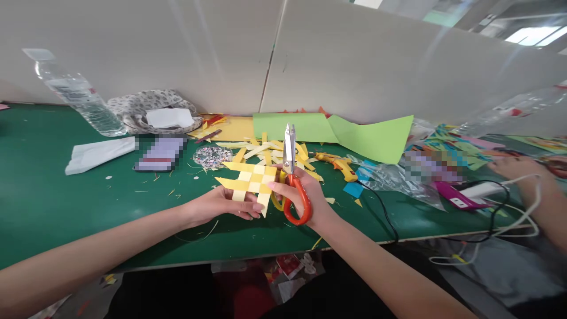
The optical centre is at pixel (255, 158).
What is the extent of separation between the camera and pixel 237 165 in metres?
0.238

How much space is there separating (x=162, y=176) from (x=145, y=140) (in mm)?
156

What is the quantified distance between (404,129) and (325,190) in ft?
1.249

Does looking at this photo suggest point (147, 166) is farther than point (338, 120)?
No

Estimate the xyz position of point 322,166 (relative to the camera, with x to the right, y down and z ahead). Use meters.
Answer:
(0.194, 0.030, 0.401)

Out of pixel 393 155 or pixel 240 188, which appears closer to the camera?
pixel 240 188

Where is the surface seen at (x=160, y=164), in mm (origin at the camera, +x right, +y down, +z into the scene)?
(-228, 19, 333)

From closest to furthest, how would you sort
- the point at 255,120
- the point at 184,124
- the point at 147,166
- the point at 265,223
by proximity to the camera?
the point at 265,223 → the point at 147,166 → the point at 184,124 → the point at 255,120

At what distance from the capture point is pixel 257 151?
403 mm

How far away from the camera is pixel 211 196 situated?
0.707ft

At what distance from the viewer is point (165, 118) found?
0.414m

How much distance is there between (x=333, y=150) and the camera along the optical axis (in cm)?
46.5

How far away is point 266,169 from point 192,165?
21.0cm

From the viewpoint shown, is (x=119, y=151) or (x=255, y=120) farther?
(x=255, y=120)

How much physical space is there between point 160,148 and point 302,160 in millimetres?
389

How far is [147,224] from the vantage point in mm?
179

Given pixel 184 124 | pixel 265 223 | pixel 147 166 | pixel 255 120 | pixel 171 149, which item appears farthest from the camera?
pixel 255 120

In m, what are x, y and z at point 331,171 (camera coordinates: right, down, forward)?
(0.213, 0.051, 0.387)

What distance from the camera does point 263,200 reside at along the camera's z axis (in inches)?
8.42

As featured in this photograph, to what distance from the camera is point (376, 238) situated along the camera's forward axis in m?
0.263

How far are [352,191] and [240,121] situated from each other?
1.530ft

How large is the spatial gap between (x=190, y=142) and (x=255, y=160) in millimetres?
213

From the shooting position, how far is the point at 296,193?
18.7cm
